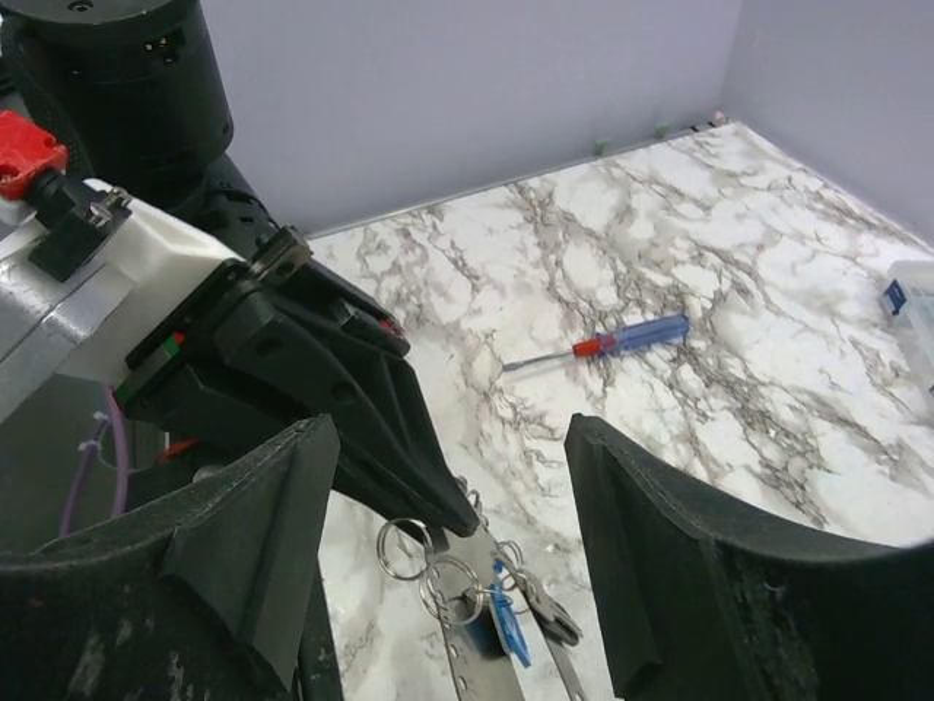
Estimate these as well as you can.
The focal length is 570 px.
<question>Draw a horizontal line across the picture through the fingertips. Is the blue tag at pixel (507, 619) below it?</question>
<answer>yes</answer>
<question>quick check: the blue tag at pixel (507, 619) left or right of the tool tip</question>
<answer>right</answer>
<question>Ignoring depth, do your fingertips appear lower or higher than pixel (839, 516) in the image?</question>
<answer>higher</answer>
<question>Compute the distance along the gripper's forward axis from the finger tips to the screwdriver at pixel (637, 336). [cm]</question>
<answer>29.4</answer>
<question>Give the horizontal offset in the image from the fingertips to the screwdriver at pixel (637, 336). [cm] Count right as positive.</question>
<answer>17.0</answer>
